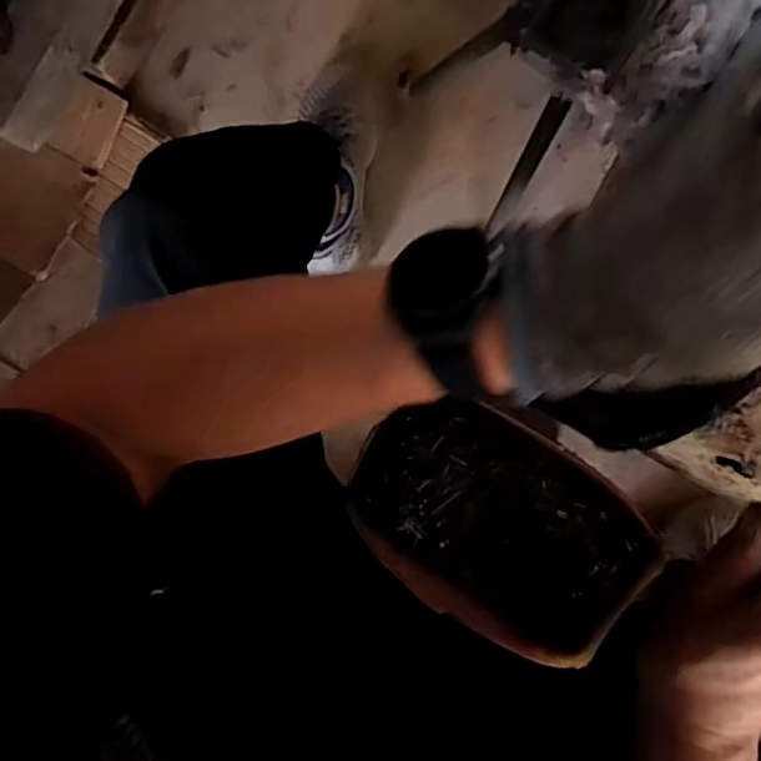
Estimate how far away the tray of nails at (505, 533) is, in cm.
49.3
